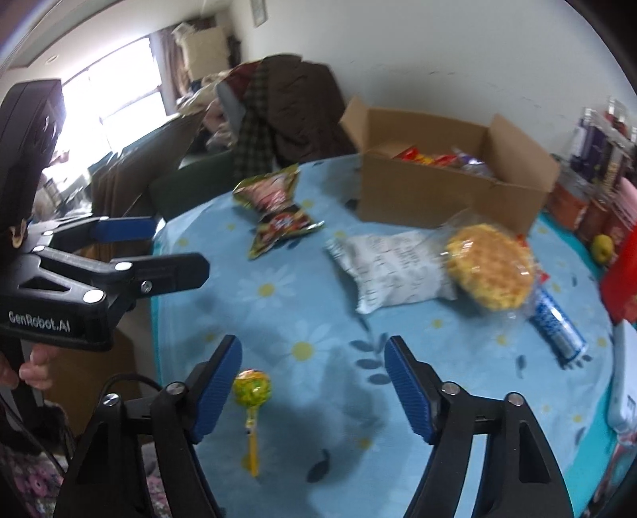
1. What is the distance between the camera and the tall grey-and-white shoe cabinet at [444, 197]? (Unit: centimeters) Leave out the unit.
No tall grey-and-white shoe cabinet in view
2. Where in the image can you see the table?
[511, 368]
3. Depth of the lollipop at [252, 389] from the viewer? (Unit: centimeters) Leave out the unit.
14.6
